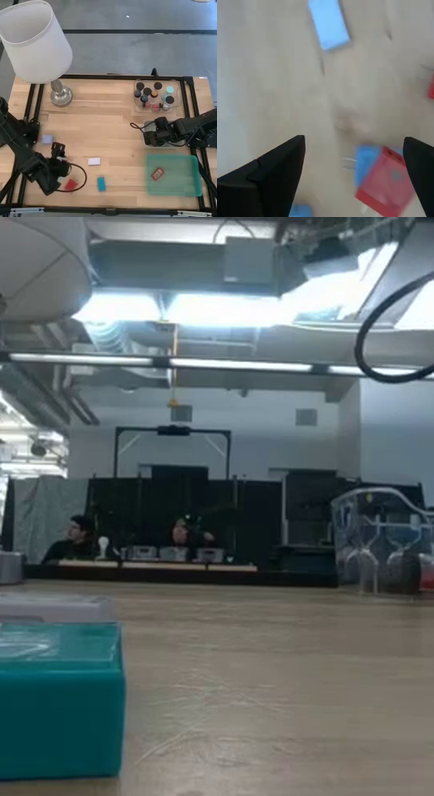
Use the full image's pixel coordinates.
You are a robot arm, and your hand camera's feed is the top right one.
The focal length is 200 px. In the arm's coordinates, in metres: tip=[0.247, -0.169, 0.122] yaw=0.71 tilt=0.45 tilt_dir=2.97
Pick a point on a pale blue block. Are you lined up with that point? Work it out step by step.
Pale blue block: at (328, 24)
Going straight down, the gripper lands at: (376, 125)
Gap right in the image ≈ -0.052 m
Gap up in the image ≈ 0.120 m
Image right, in the arm's axes = (cos(yaw), sin(yaw)) = (cos(0.71), sin(0.71)) = (0.758, 0.652)
Image up, in the arm's axes = (-sin(yaw), cos(yaw)) = (-0.652, 0.758)
Move = gap right * image right + gap up * image up = -0.052 * (0.758, 0.652) + 0.120 * (-0.652, 0.758) = (-0.118, 0.057) m
New position = tip + move = (0.247, -0.169) + (-0.118, 0.057) = (0.129, -0.112) m
Distance to move = sqrt((-0.118)^2 + 0.057^2) = 0.131 m
Lined up (within 0.02 m)? 0.131 >= 0.02, so no
